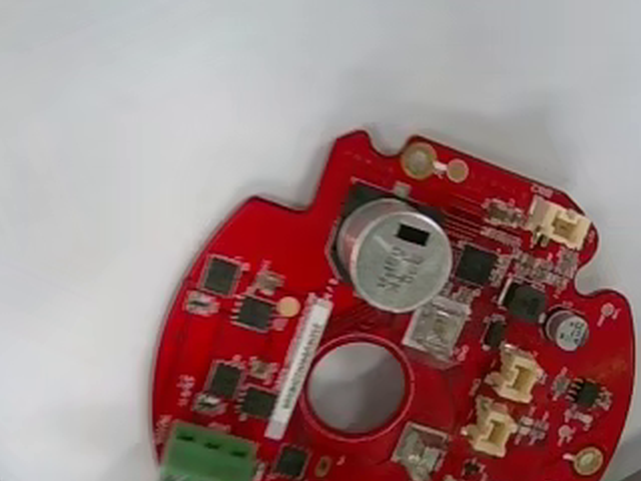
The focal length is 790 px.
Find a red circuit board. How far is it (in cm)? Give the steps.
Location: (551, 455)
Endpoints: (175, 300), (612, 450)
Apparent size = sqrt((612 - 175)**2 + (450 - 300)**2) = 462 px
Physical size ~ 9.0 cm
Distance = focal length * physical size / apparent size = 790 * 9.0 / 462 = 15.4 cm
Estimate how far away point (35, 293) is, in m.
0.133
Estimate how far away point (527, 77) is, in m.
0.139
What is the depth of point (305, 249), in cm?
13.7
